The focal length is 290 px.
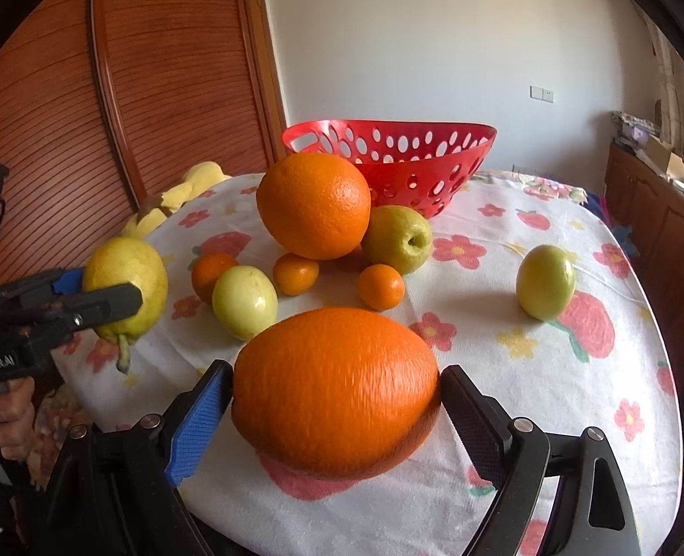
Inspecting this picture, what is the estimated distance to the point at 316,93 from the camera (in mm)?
1876

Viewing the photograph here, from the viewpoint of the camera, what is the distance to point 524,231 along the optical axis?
10.86 inches

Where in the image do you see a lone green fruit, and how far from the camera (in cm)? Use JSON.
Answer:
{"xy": [545, 283], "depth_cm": 16.0}

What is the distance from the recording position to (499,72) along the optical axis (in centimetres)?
128.0

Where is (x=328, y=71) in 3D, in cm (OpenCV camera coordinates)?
(-9.5, -154.5, 171.4)

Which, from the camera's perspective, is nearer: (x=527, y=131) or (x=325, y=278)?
(x=325, y=278)

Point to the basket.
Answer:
[391,158]

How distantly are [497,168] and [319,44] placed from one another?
5.220ft

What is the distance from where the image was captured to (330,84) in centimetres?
178.9

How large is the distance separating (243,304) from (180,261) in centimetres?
18.7

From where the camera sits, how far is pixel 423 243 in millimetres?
211

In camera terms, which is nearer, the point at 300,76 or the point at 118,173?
the point at 118,173

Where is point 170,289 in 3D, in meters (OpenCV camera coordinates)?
(-0.182, 0.012, 0.263)

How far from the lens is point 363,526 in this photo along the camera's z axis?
0.098 meters

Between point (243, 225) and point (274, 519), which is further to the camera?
point (243, 225)

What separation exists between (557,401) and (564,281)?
0.080 metres

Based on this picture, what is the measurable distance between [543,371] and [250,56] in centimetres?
141.3

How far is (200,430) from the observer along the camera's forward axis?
0.251ft

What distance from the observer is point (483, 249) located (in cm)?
25.8
